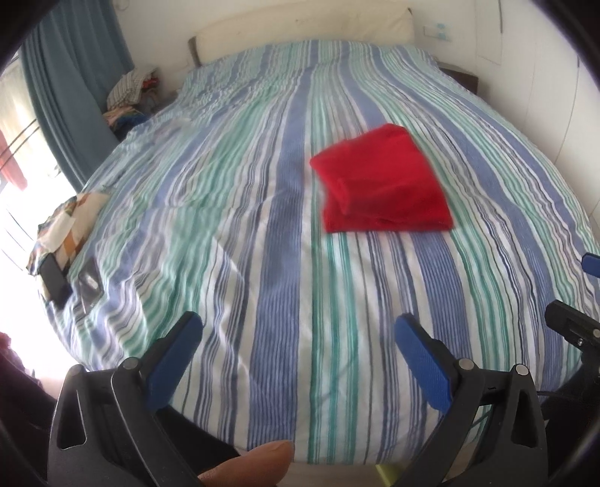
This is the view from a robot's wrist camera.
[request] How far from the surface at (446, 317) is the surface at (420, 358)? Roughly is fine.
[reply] distance from the surface at (420, 358) to the surface at (446, 317) is roughly 18 cm
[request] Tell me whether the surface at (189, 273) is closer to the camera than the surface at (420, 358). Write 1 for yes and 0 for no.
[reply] 0
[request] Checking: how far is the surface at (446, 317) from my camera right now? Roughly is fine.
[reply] The distance between the lens and the surface at (446, 317) is 21 cm.
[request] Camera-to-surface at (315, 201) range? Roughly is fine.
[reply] Looking through the camera, the surface at (315, 201) is about 35 cm away.
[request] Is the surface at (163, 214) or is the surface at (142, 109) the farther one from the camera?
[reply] For the surface at (163, 214) versus the surface at (142, 109), the deeper object is the surface at (142, 109).
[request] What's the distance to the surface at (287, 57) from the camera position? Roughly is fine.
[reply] The z-distance from the camera to the surface at (287, 57) is 108 cm.
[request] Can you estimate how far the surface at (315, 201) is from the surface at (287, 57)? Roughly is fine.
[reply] The surface at (315, 201) lies at a distance from the surface at (287, 57) of about 134 cm.
